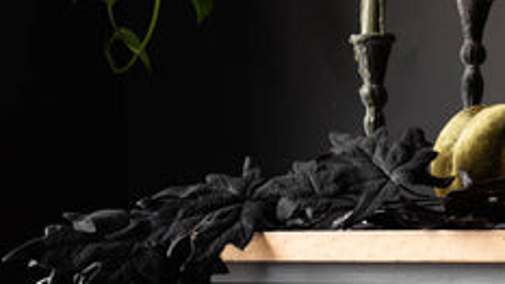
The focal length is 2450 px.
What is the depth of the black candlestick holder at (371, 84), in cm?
272.2
